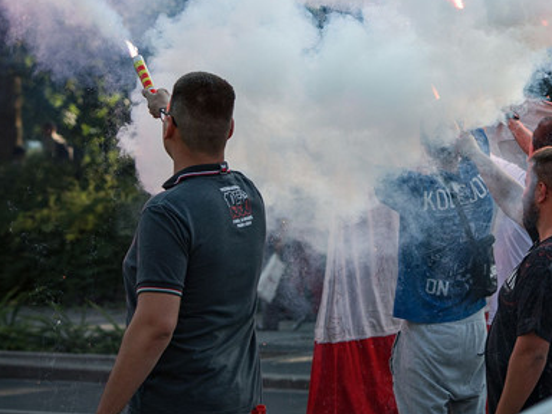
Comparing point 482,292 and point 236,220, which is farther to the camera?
point 482,292

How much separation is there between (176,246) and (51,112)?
1846 centimetres

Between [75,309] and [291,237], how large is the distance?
8499 mm

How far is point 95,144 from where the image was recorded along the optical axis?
1367 cm

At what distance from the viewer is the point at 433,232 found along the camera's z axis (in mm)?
5082

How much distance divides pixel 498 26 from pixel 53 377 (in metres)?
7.32

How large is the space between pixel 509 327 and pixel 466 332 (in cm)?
118

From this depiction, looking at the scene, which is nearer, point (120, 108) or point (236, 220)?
point (236, 220)

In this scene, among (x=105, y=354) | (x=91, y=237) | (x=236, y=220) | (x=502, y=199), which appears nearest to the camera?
(x=236, y=220)

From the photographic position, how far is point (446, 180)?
16.7ft

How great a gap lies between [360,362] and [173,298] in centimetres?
282

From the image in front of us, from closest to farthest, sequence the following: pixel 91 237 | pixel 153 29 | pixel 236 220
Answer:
pixel 236 220 < pixel 153 29 < pixel 91 237

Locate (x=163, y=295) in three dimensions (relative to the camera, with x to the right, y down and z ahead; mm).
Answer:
(-330, 259, 3337)

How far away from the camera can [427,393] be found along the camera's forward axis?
5.02m

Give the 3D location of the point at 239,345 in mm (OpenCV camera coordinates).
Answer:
(-114, 432, 3551)

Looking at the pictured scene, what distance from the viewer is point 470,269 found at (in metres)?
5.08

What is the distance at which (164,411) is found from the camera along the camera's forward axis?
338 centimetres

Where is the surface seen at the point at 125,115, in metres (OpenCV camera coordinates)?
(-0.76, -0.46, 5.77)

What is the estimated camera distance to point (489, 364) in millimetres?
4008

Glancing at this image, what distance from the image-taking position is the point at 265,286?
7.62 m

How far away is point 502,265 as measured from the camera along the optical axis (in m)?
6.00

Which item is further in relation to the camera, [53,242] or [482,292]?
[53,242]

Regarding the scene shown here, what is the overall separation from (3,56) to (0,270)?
10.9ft
